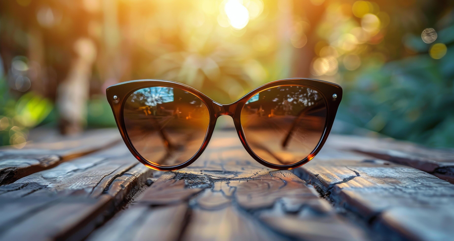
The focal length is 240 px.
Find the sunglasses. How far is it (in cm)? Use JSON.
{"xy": [195, 116], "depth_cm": 15.9}
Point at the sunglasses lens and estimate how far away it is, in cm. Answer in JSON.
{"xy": [165, 124], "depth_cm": 15.6}
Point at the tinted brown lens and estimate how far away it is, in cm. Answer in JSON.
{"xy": [283, 123], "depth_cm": 16.1}
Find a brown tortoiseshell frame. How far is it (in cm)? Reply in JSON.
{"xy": [222, 110], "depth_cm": 15.7}
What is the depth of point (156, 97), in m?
0.154
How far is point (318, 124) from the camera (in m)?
0.158
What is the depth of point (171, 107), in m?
0.155
